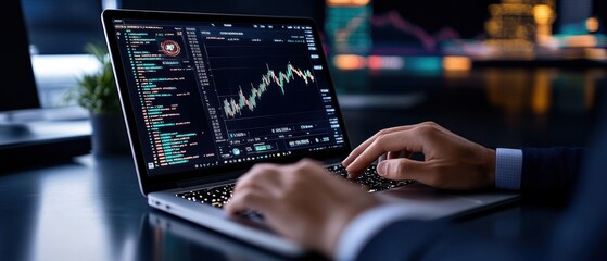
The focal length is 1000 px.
Any idea how wide the laptop screen bezel seen at (x=218, y=170) is? Answer in a sentence.
It's about 10.6 in across.
In this picture, how far from the camera is the laptop screen bezel seen at (x=218, y=170)? Tell me briefly.
Looks like 45.1 in.
